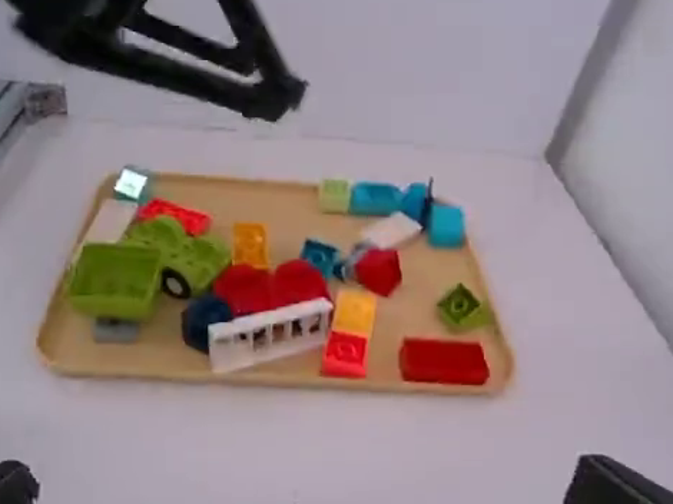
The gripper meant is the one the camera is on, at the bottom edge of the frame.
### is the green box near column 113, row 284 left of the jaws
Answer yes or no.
yes

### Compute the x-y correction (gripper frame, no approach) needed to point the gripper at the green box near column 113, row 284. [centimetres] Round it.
left by 15 centimetres, down by 13 centimetres

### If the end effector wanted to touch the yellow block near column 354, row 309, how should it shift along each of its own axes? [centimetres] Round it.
right by 4 centimetres, down by 15 centimetres, forward by 34 centimetres

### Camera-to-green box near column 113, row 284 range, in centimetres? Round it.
approximately 46 centimetres

